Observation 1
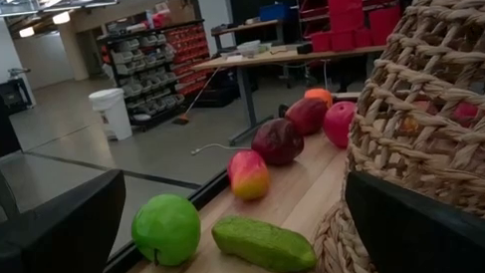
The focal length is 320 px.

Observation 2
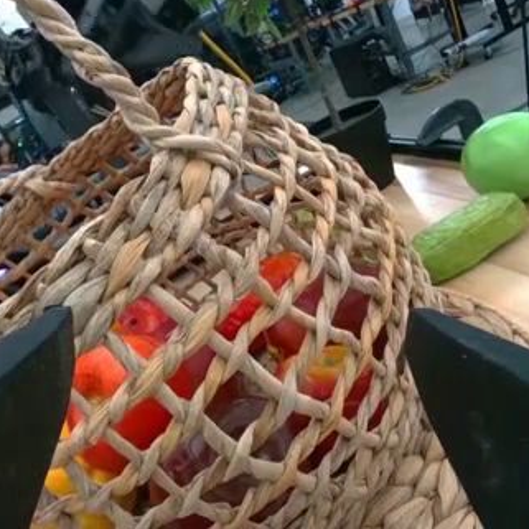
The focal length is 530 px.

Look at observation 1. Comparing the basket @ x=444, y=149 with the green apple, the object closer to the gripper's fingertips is the basket.
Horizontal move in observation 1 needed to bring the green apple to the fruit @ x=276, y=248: right.
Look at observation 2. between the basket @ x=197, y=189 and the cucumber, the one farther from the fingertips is the cucumber.
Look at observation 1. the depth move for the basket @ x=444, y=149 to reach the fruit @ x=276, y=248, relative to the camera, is farther
